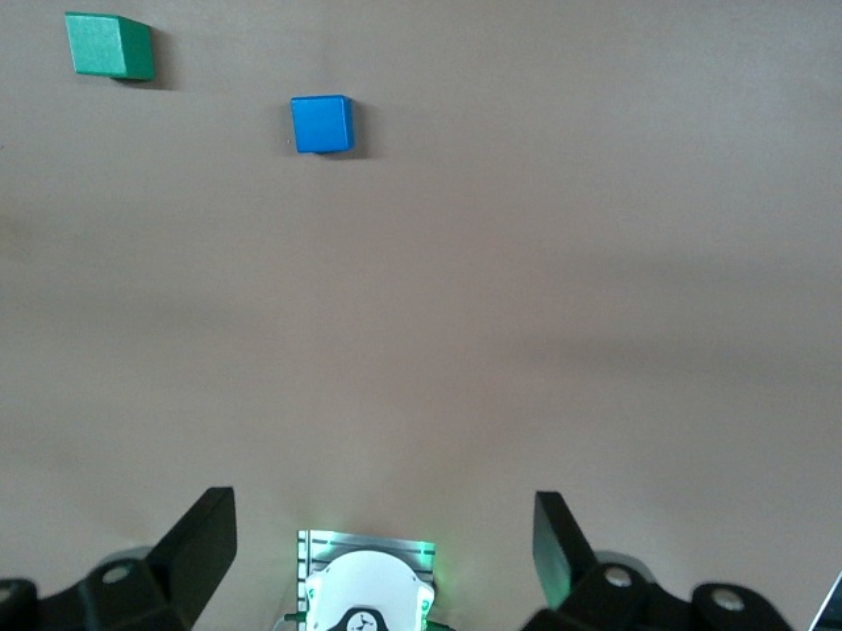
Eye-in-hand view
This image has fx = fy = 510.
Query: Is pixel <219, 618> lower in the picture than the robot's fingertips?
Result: yes
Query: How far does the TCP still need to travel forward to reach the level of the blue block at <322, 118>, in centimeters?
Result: 33.7cm
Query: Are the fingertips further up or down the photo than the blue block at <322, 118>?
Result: down
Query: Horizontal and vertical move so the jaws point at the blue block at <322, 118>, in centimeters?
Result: left 8.1cm and up 20.8cm
